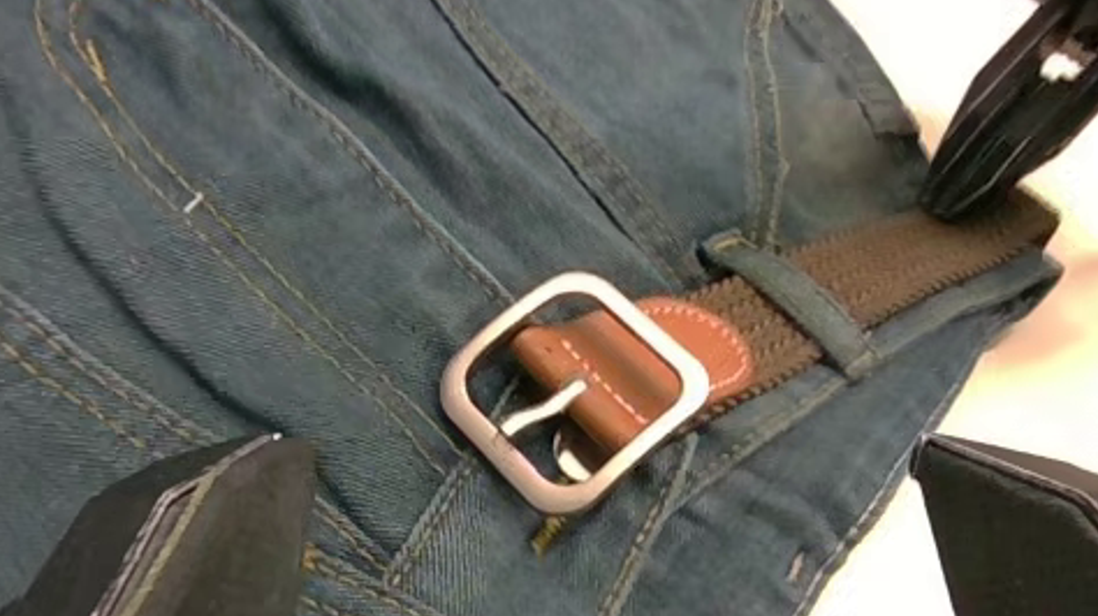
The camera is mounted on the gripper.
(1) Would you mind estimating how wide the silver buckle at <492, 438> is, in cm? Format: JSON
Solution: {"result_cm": 4}
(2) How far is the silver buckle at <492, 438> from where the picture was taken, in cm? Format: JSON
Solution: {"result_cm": 17}
